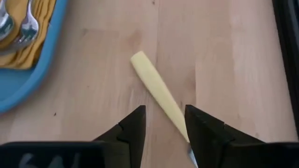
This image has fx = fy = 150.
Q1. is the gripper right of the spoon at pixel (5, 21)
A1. yep

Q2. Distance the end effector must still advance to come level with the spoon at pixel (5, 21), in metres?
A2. Something like 0.081 m.

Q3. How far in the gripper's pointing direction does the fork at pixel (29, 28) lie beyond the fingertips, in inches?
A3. Approximately 3.1 in.

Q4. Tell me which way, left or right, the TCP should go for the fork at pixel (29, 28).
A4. Left, that's it.

